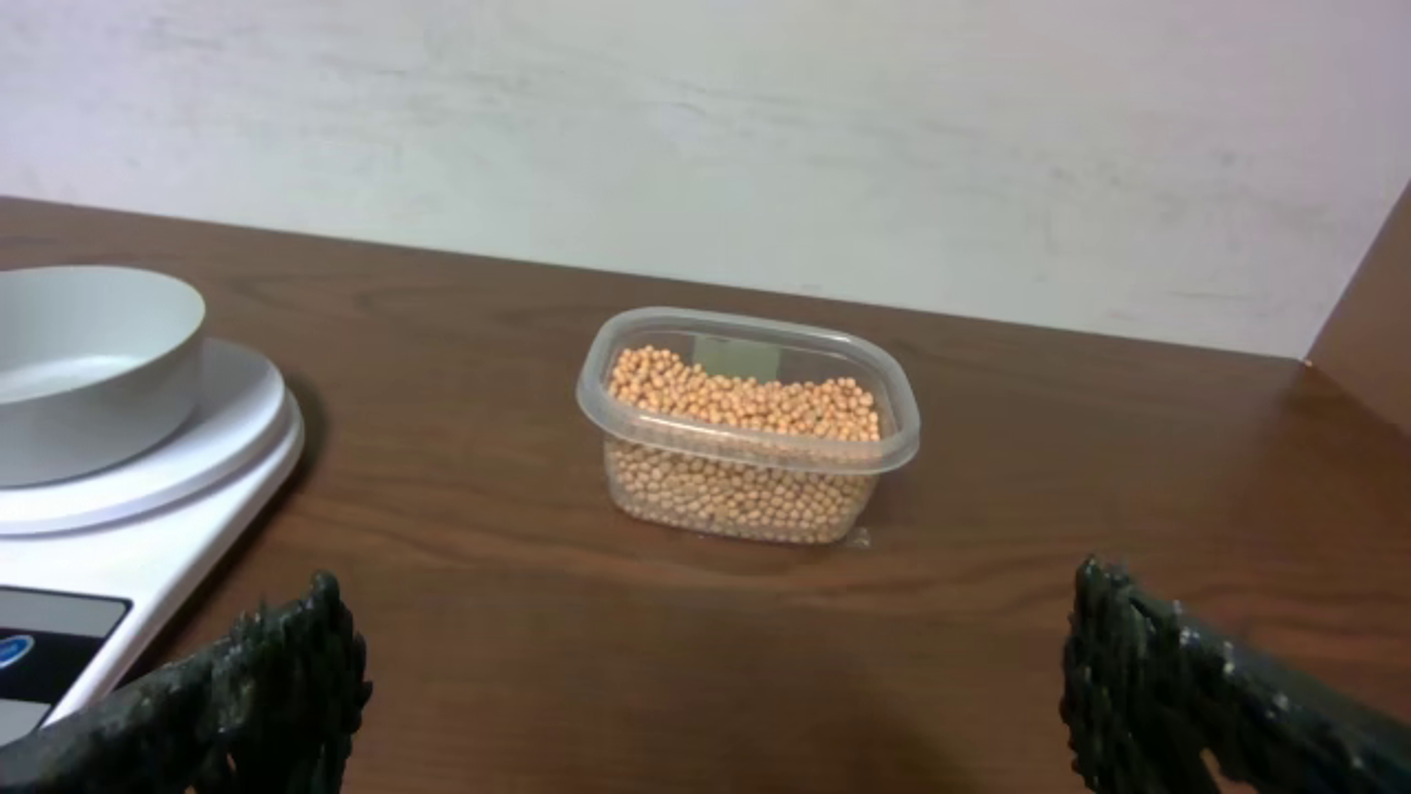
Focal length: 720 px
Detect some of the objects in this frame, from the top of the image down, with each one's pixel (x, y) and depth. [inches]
white bowl: [100, 365], 13.1 in
clear plastic container: [730, 477], 12.6 in
white kitchen scale: [93, 567], 10.5 in

